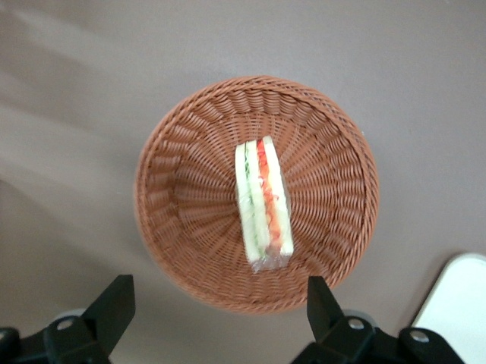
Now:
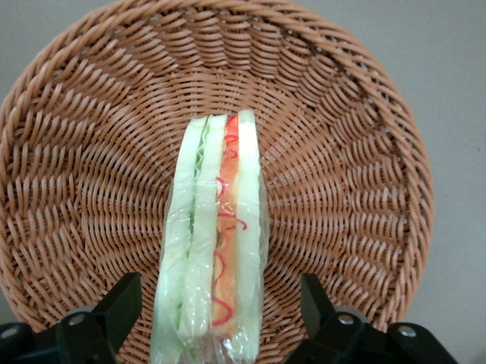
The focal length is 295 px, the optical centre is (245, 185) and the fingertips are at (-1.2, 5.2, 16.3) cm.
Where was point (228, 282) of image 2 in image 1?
[275, 223]
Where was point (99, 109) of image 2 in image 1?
[182, 148]
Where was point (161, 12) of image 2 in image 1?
[215, 96]
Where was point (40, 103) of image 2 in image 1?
[157, 153]
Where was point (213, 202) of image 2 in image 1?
[259, 189]
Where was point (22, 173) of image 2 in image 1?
[150, 191]
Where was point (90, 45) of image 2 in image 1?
[180, 118]
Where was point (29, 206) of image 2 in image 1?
[154, 209]
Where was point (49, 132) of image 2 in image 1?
[161, 166]
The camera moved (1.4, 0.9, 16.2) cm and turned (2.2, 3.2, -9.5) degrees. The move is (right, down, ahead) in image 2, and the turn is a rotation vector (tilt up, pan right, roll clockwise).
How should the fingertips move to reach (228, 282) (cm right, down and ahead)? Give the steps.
Match in image 1: (275, 223)
Lens distortion: small
With the camera's turn undone = (275, 223) rotated by (-2.2, -3.2, 9.5) degrees = (251, 237)
Parallax in y = 237 - 282 = -45 px
Pixels from centre = 237 - 185 = 52 px
Depth = (focal length * move down - pixels from centre * move ahead) / parallax = (295 * 0.9 - 52 * 16.2) / (-45) = (265.5 - 842.4) / (-45) = -576.9 / (-45) = 12.8 cm
Right of the camera = (x - centre x) * depth / focal length = (228 - 245) * 12.8 / 295 = -0.7 cm
Down from the camera = (y - centre y) * depth / focal length = (282 - 185) * 12.8 / 295 = 4.2 cm
Offset = (right, down, depth) - fingertips = (-0.7, 4.2, 12.8) - (-1.2, 5.2, 16.3) = (0.5, -1.0, -3.5) cm
If I closed now, would that point be between the fingertips? maybe
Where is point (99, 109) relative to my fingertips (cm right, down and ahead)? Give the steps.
Match in image 1: (182, 148)
Lens distortion: small
With the camera's turn undone = (182, 148) rotated by (-2.2, -3.2, 9.5) degrees = (171, 148)
Parallax in x = 171 - 99 = 72 px
Pixels from centre = 171 - 245 = -74 px
Depth = (focal length * move right - pixels from centre * move ahead) / parallax = (295 * 1.4 - (-74) * 16.2) / 72 = (413 - (-1198.8)) / 72 = 1611.8 / 72 = 22.4 cm
Right of the camera = (x - centre x) * depth / focal length = (99 - 245) * 22.4 / 295 = -11.1 cm
Down from the camera = (y - centre y) * depth / focal length = (109 - 185) * 22.4 / 295 = -5.8 cm
Offset = (right, down, depth) - fingertips = (-11.1, -5.8, 22.4) - (-1.2, 5.2, 16.3) = (-9.9, -11.0, 6.1) cm
If I closed now, would that point be between the fingertips? no
